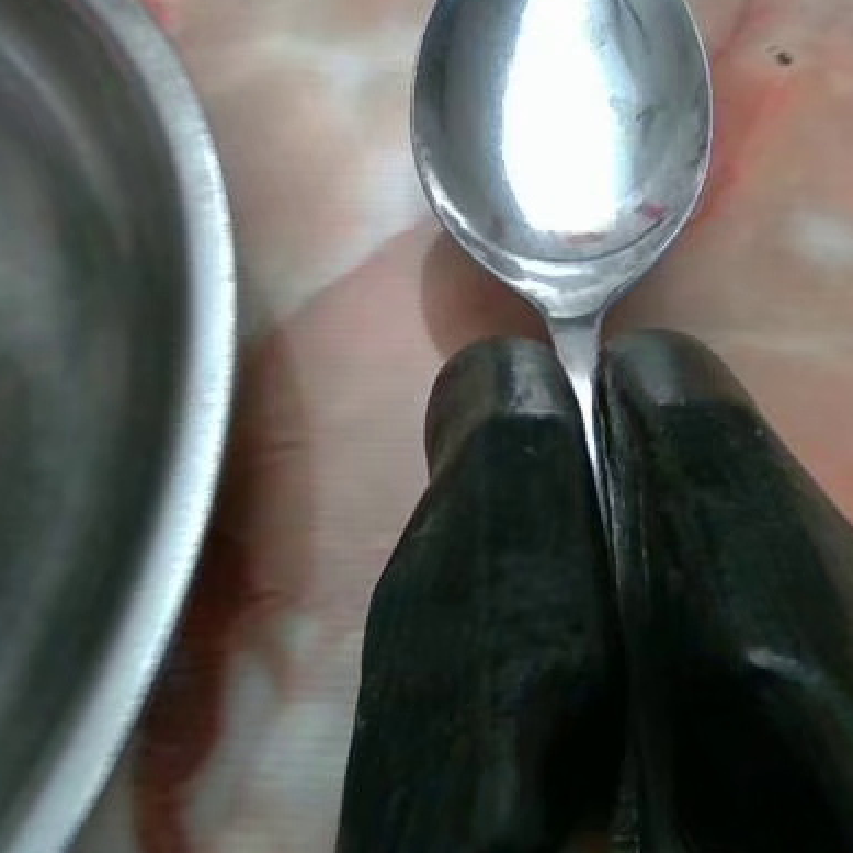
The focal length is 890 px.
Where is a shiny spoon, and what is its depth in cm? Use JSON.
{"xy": [564, 117], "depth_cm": 11.2}
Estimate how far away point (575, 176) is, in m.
0.110
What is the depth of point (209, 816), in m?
0.091
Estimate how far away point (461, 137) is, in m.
0.113
